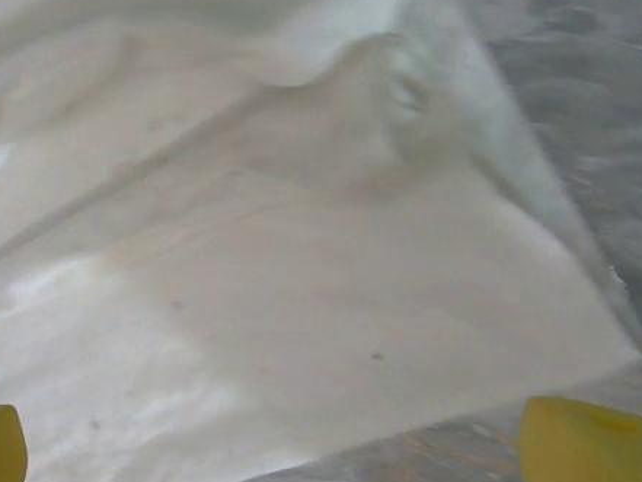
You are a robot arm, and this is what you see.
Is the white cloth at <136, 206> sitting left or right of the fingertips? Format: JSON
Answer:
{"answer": "left"}
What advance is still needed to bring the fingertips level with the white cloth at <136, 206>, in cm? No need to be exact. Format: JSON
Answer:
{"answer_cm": 12}
